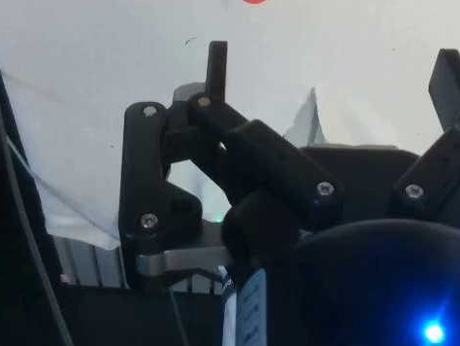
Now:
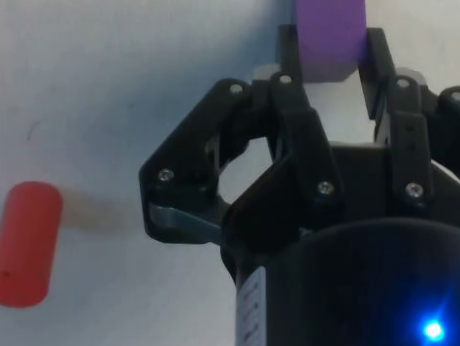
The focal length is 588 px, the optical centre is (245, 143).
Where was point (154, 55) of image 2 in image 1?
out of view
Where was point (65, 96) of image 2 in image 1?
out of view
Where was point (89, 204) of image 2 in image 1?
out of view
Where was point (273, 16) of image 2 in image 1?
out of view
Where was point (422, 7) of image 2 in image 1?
out of view
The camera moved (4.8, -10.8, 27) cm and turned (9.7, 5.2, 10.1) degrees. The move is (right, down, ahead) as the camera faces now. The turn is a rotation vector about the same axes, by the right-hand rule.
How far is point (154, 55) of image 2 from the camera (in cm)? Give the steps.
In image 1: out of view, so can't triangulate
Estimated depth ~ 27.8 cm
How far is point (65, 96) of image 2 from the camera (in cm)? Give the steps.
In image 1: out of view, so can't triangulate
Estimated depth ~ 28.6 cm
